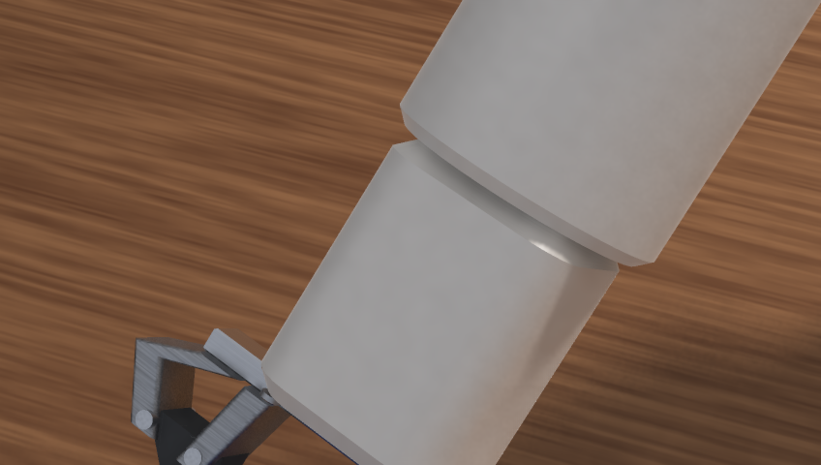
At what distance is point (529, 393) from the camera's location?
37.7cm

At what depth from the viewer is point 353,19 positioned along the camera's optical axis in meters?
0.696

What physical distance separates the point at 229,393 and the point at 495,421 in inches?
8.36

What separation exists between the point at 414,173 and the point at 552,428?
8.61 inches

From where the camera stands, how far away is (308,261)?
603 millimetres

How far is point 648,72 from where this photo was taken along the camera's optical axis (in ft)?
1.100

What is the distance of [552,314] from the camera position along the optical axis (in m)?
0.353

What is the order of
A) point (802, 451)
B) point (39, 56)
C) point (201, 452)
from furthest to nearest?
point (39, 56), point (802, 451), point (201, 452)

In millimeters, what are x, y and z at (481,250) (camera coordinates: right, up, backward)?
(14, -4, -345)

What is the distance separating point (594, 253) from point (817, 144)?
302 mm

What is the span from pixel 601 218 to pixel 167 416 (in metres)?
0.115

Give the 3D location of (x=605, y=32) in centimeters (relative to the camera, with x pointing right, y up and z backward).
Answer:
(3.8, 3.9, -33.4)

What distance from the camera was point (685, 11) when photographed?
333mm

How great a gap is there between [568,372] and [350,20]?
20.0cm

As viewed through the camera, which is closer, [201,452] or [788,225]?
[201,452]

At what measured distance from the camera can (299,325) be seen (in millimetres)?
359

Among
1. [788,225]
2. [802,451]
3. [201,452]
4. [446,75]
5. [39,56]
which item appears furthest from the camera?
[39,56]

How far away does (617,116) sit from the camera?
0.337m

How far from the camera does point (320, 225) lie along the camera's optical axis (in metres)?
0.616

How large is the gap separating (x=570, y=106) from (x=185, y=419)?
12.3cm

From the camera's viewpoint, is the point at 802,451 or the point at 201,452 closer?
the point at 201,452

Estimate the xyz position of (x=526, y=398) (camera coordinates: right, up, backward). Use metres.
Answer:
(0.026, -0.037, -0.377)
